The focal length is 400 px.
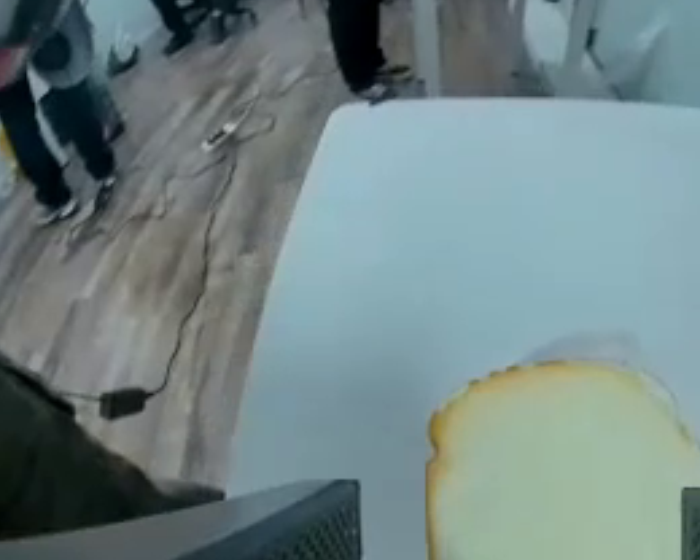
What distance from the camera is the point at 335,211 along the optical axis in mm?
260

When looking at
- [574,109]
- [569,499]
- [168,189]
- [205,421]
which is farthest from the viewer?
[168,189]

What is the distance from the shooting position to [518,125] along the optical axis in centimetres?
28.7

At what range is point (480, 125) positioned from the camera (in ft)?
0.970

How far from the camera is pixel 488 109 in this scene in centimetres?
31.2

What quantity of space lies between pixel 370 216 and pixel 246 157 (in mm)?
1808

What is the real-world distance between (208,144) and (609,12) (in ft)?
6.430

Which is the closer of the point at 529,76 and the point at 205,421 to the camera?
the point at 205,421

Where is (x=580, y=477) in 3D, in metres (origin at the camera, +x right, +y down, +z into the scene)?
(0.075, 0.070, 0.115)

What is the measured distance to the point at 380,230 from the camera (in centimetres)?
23.8

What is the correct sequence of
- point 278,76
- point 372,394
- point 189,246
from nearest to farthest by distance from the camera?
point 372,394
point 189,246
point 278,76

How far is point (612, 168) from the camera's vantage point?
0.755 feet

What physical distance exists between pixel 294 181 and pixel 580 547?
1707 millimetres

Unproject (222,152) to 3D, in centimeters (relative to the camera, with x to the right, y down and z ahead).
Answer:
(-61.9, -59.1, 200.1)

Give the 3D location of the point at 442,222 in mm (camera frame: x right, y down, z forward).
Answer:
(52, -34, 231)

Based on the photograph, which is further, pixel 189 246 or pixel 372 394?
pixel 189 246

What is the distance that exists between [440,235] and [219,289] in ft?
4.336

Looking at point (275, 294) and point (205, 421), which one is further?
point (205, 421)

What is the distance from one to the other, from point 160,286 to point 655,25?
197.6cm

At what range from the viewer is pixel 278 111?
2126 millimetres

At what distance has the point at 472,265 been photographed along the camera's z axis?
8.00 inches

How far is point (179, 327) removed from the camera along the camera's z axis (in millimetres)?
1396

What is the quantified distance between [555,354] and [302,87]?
2.389 meters
